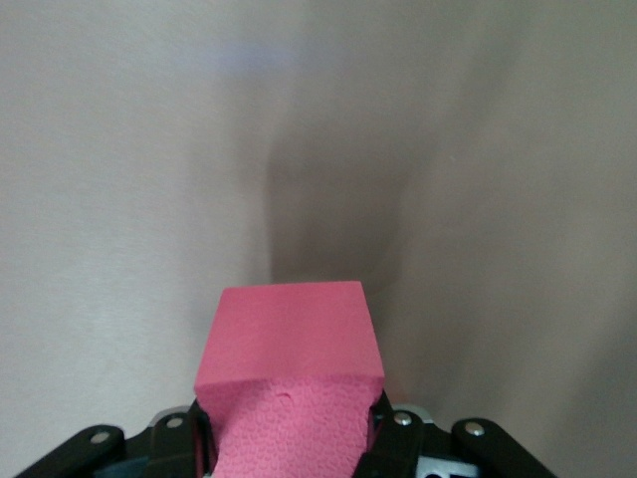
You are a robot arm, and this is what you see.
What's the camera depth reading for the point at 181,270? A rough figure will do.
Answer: ~22 centimetres
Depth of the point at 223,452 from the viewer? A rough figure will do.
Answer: ~13 centimetres
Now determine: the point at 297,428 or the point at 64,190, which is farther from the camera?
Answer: the point at 64,190
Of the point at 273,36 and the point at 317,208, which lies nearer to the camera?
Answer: the point at 273,36
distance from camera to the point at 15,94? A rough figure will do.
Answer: ~17 centimetres
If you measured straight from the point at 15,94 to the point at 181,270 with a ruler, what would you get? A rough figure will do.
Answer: ~11 centimetres
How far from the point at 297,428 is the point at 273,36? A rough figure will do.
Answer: ~17 centimetres
